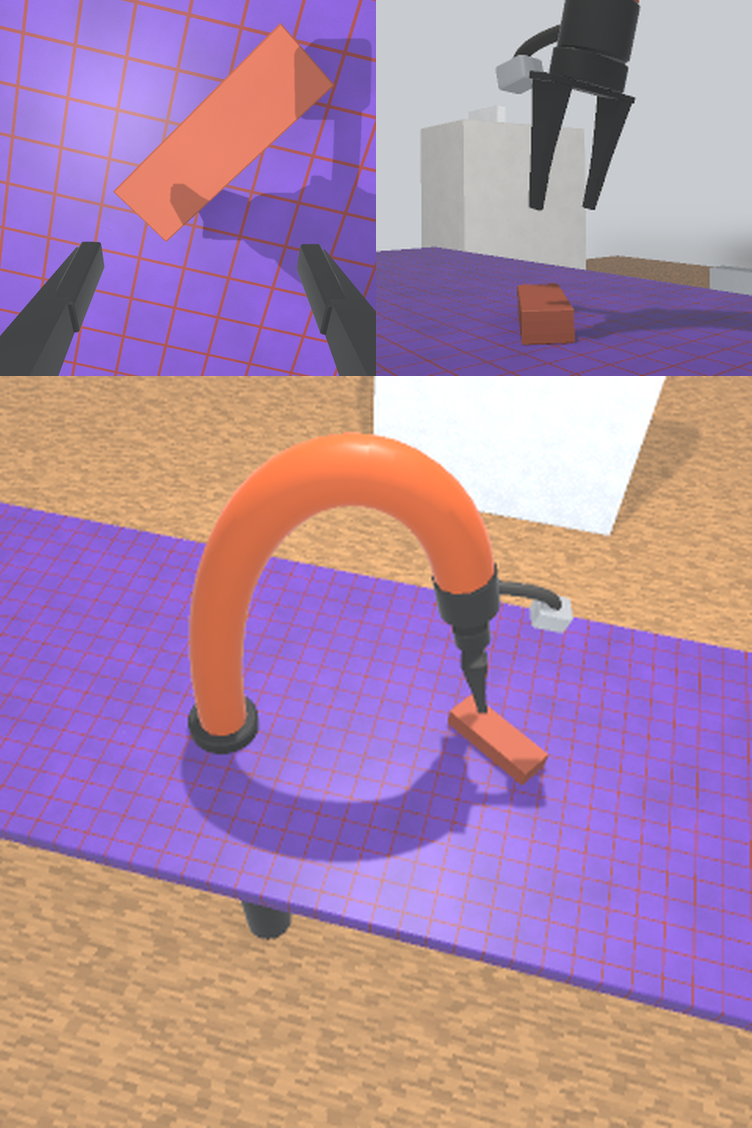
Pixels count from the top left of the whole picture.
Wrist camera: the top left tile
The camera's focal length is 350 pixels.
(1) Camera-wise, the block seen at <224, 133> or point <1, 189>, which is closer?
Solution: the block seen at <224, 133>
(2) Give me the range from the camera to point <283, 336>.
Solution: 0.253 meters
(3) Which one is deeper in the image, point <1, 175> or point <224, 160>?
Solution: point <1, 175>
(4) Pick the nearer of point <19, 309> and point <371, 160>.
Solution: point <371, 160>
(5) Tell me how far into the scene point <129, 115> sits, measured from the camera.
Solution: 0.225 meters
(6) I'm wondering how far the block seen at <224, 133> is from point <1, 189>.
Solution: 0.158 meters
